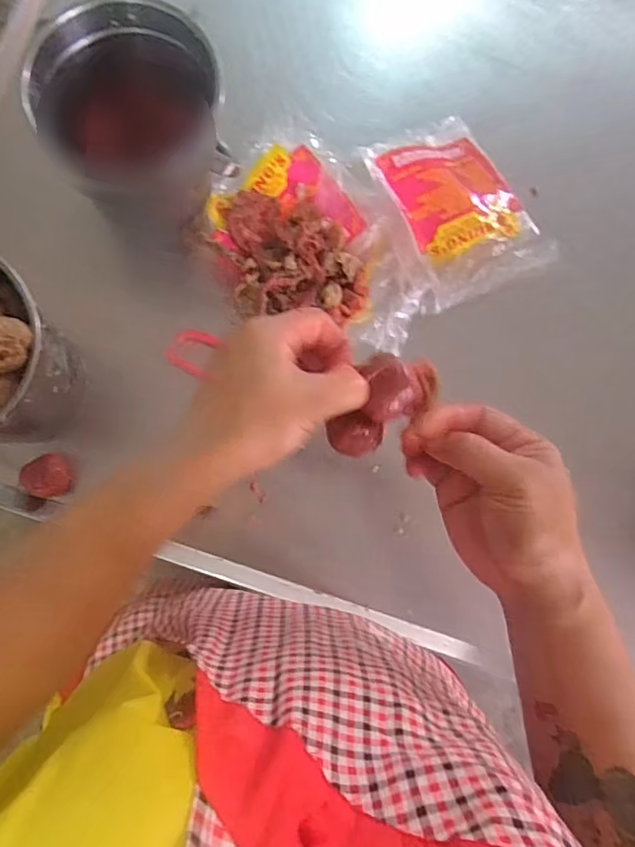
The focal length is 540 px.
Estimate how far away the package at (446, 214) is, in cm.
47.7
